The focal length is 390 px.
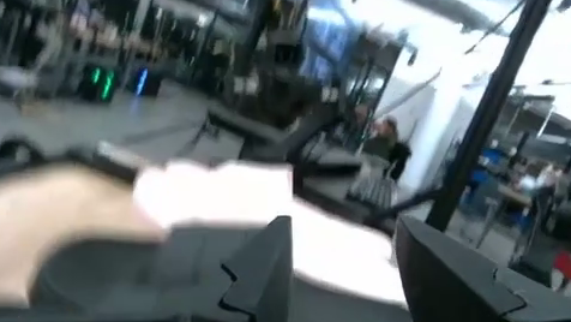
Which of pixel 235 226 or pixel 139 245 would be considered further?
pixel 235 226

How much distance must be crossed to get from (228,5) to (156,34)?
1.09m

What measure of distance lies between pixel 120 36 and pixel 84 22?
1.789 ft

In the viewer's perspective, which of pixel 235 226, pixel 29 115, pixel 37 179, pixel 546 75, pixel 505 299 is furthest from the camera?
pixel 546 75

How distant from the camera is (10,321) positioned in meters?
0.04

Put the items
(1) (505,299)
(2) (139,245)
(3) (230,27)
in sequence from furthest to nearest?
(3) (230,27) > (2) (139,245) > (1) (505,299)

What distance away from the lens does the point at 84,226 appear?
581 mm

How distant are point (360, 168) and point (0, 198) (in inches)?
47.72

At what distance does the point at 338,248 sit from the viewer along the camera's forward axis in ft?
1.17

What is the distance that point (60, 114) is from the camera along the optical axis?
157.39 inches

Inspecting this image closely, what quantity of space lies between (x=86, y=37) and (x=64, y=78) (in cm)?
54.8

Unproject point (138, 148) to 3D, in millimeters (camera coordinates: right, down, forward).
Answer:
(-1418, -122, 3850)

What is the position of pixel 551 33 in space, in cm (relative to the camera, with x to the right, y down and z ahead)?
(310.3, -149.3, 430.7)

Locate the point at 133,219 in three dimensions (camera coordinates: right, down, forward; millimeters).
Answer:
(-252, 97, 663)

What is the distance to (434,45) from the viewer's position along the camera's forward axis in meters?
4.93

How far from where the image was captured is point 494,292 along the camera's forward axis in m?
0.06

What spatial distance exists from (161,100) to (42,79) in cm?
171.3

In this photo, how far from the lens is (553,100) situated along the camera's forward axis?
4669 millimetres

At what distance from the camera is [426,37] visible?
4.91 meters

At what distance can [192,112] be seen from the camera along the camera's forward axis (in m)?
5.79

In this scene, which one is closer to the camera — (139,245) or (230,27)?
(139,245)

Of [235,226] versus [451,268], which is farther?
[235,226]

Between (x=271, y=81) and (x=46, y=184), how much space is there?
0.42m
